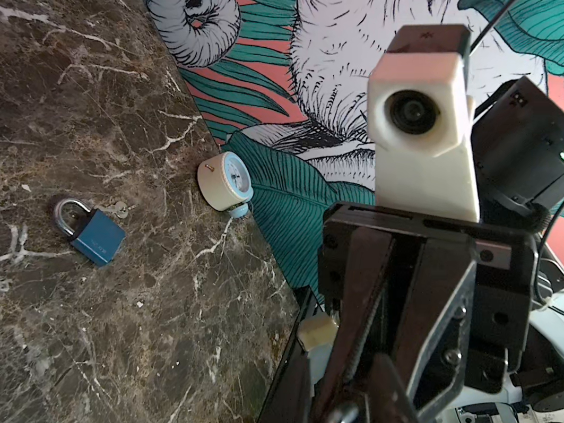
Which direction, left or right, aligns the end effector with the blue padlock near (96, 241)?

left

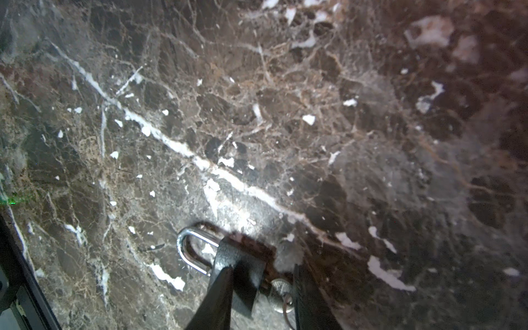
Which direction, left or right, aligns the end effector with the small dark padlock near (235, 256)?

left

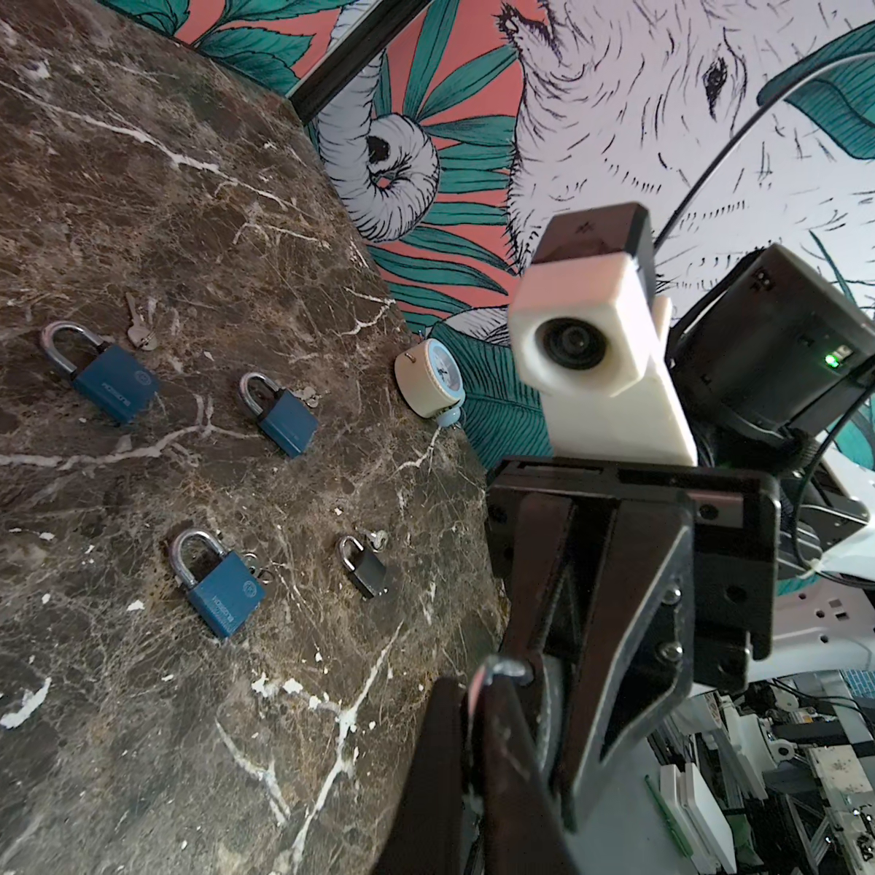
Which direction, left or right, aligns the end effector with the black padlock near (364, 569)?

left

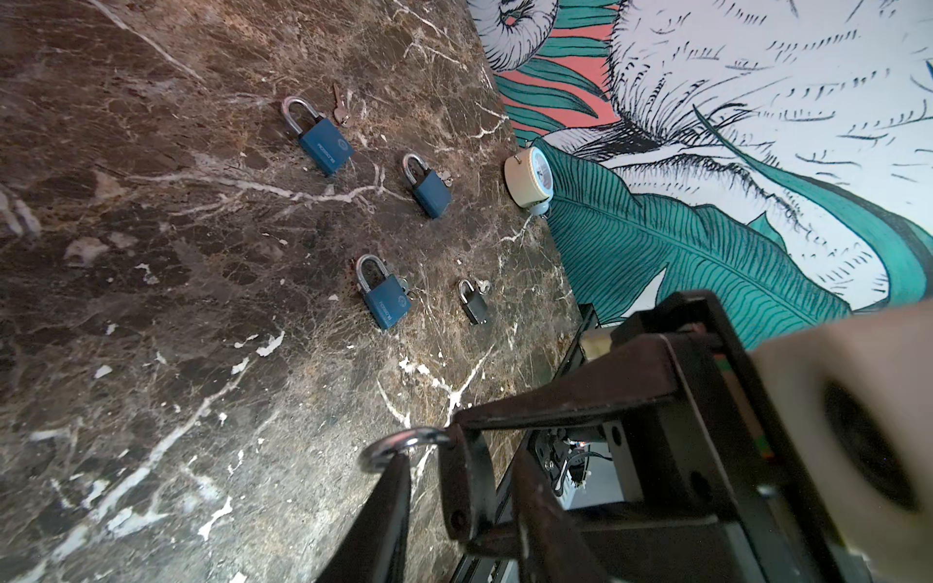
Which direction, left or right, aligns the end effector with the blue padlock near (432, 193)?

left

